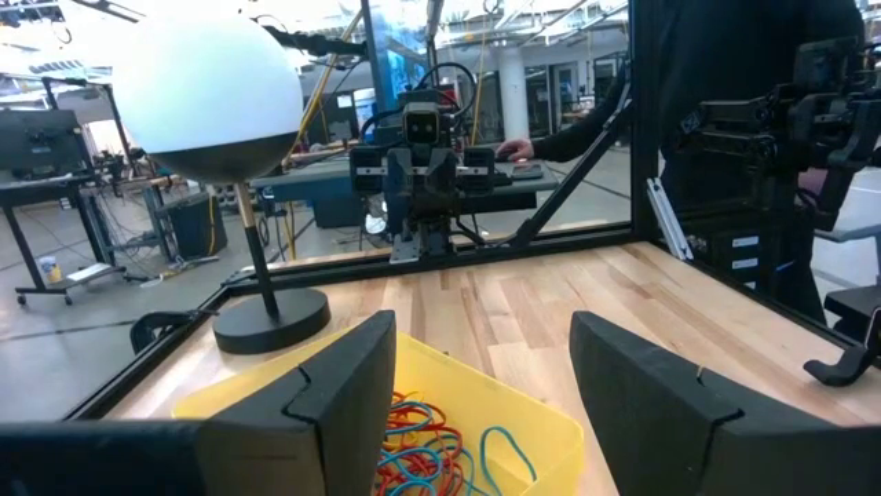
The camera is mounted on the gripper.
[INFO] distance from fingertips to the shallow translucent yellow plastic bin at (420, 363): 9.9 in
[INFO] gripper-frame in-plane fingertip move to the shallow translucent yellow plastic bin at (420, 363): left by 1.2 in; down by 5.7 in
